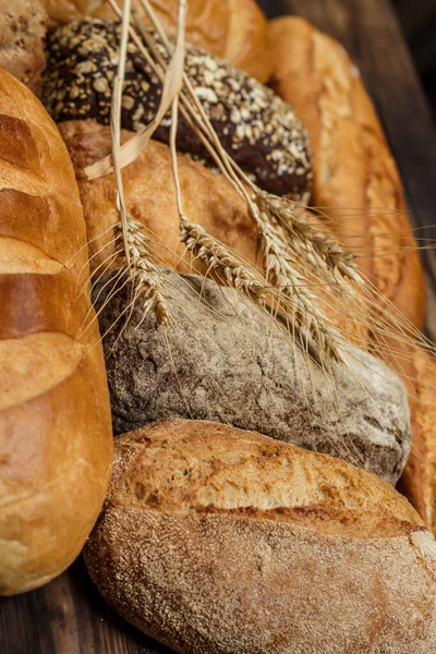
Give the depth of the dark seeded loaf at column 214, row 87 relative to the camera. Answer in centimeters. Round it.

That's 75 cm.

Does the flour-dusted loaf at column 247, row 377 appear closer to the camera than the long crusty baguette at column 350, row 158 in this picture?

yes

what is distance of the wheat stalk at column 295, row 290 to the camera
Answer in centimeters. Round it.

Somewhere near 63 cm.

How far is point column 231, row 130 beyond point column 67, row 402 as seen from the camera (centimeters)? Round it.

That's about 19 cm.

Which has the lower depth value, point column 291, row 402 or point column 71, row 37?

Pretty sure it's point column 291, row 402.

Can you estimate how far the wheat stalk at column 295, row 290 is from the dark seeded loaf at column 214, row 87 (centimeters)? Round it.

~20 cm

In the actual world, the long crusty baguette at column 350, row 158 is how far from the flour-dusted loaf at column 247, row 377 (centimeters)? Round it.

I'd say 28 cm.

